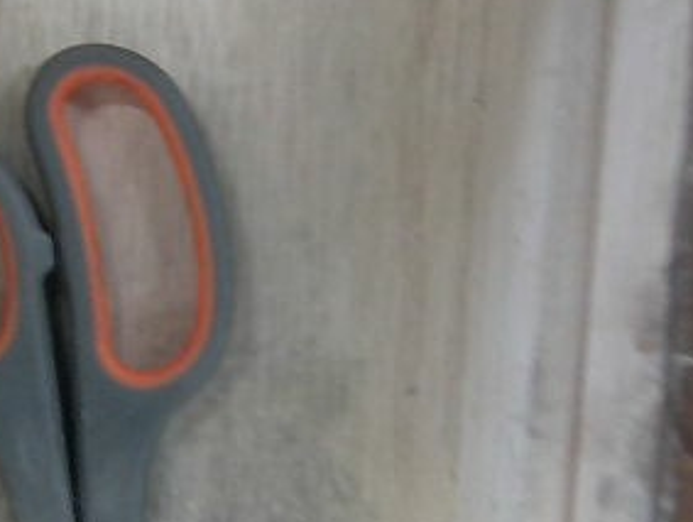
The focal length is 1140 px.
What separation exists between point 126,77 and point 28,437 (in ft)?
0.239

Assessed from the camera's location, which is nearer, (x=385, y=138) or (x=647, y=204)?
(x=647, y=204)

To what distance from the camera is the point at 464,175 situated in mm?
243

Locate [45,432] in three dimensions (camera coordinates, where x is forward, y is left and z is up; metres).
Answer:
(0.214, 0.058, -0.033)

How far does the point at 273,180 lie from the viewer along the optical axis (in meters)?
0.233

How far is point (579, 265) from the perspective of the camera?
0.687 ft

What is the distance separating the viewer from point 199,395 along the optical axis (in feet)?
0.752

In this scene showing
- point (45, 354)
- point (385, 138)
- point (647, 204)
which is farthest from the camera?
point (385, 138)

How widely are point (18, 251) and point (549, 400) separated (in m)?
0.104

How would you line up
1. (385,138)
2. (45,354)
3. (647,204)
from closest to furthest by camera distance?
(647,204) < (45,354) < (385,138)

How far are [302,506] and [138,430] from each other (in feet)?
0.127

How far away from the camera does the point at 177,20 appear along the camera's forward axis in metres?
0.228

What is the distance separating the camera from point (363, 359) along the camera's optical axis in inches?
9.35

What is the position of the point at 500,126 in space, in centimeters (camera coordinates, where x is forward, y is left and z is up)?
(23.0, -3.0, 2.6)

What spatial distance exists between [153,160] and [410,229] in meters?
0.055

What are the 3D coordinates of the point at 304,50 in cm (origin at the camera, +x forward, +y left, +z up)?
(23.4, 0.9, 4.3)

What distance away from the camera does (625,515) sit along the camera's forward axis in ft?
0.628

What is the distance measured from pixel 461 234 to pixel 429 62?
3.6 centimetres

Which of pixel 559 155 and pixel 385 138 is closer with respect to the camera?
pixel 559 155

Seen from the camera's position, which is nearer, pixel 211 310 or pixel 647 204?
pixel 647 204

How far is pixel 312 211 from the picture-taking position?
0.770 feet

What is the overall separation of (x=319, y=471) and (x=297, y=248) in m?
0.046

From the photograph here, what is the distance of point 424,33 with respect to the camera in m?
0.240
